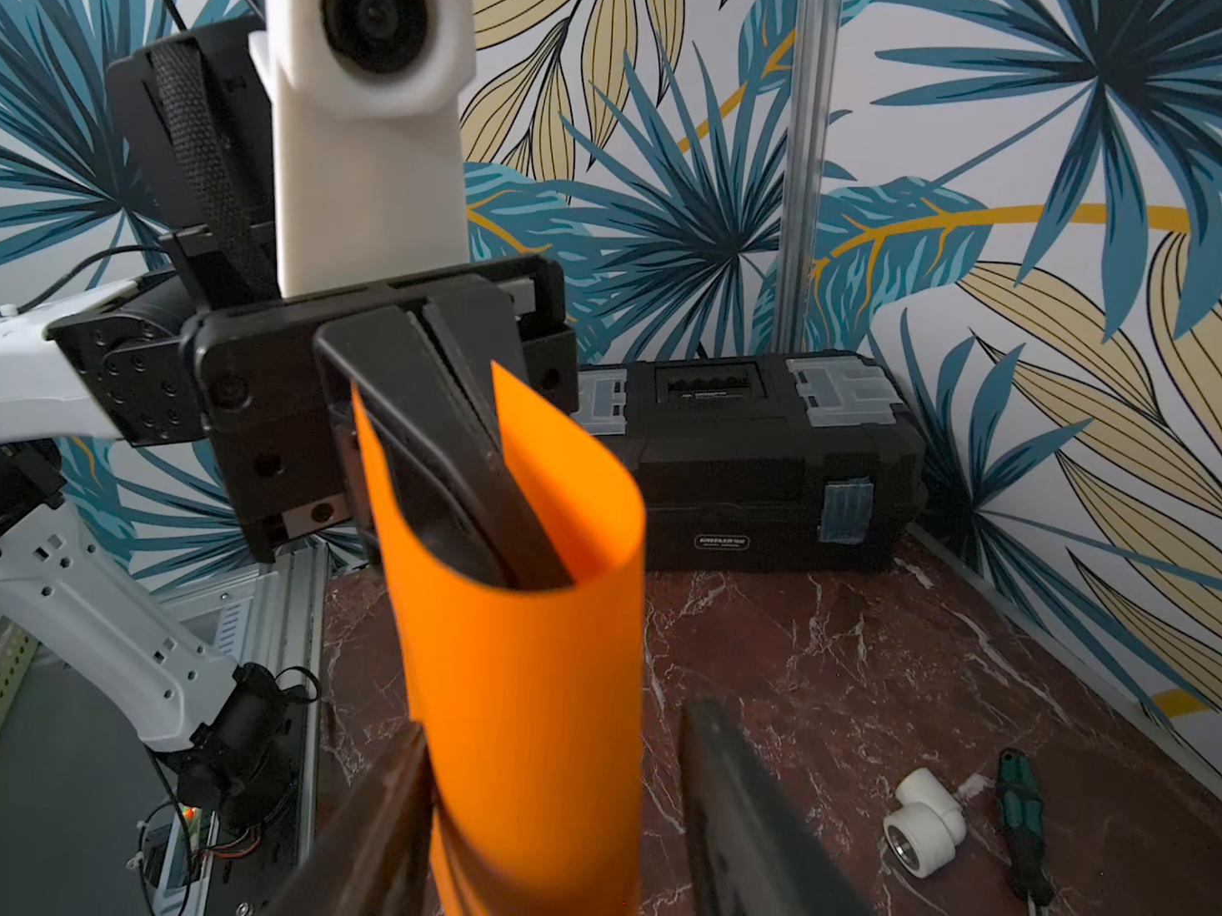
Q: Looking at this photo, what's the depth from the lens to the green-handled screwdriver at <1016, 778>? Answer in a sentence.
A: In camera coordinates, the green-handled screwdriver at <1016, 778> has a depth of 44.6cm.
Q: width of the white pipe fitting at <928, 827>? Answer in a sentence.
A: The true width of the white pipe fitting at <928, 827> is 6.0cm.
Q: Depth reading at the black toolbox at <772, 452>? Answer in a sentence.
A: Along the camera's viewing axis, the black toolbox at <772, 452> is 57.5cm out.
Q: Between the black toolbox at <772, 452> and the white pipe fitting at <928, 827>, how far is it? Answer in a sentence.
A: A straight line from the white pipe fitting at <928, 827> to the black toolbox at <772, 452> would be 30.1cm long.
